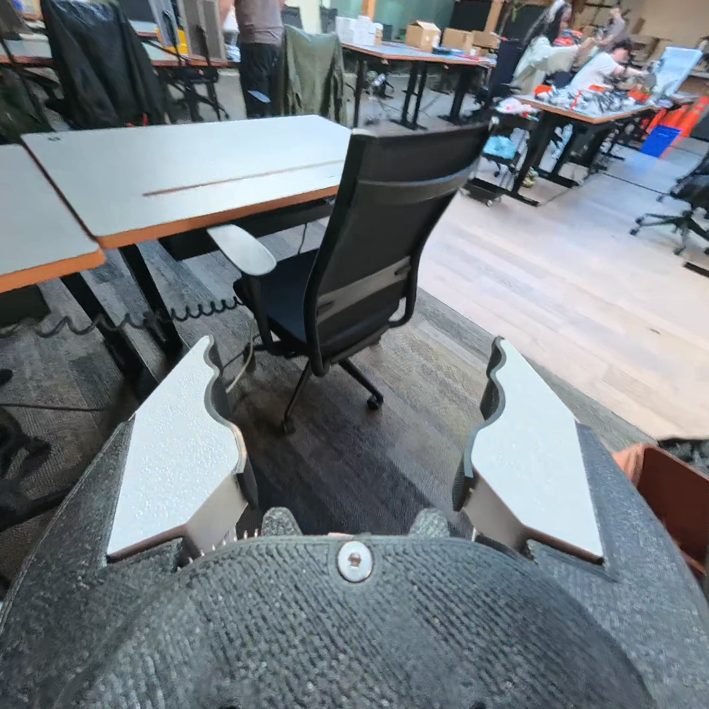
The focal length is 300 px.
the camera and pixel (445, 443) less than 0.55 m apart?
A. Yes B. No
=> B. No
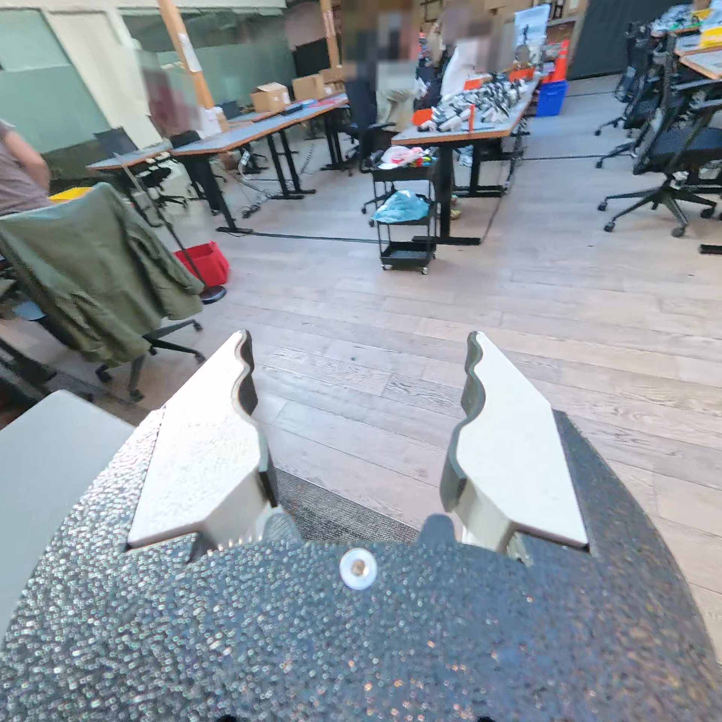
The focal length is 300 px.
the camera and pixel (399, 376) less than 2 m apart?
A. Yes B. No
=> A. Yes
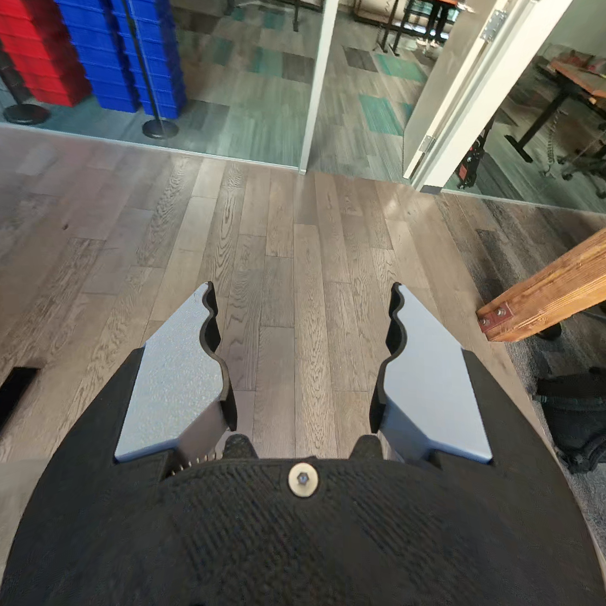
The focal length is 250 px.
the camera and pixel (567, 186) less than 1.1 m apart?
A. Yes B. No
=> B. No
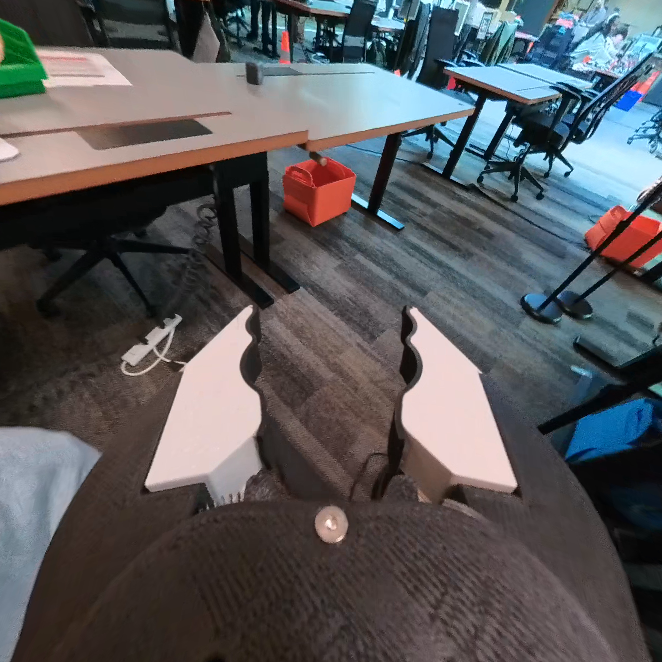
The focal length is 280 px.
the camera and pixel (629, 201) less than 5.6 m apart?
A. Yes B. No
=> A. Yes
